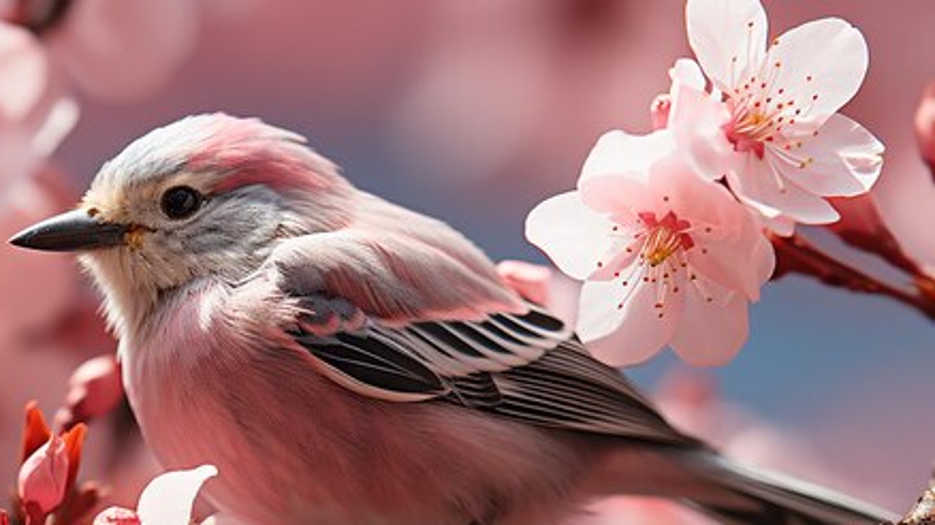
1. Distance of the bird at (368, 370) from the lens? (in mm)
333 mm
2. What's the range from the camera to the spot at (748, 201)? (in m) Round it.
0.28 m
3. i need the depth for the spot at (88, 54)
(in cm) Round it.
39 cm
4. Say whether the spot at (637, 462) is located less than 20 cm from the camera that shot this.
Nope
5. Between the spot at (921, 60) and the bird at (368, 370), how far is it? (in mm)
180 mm
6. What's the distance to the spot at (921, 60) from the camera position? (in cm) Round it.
47 cm
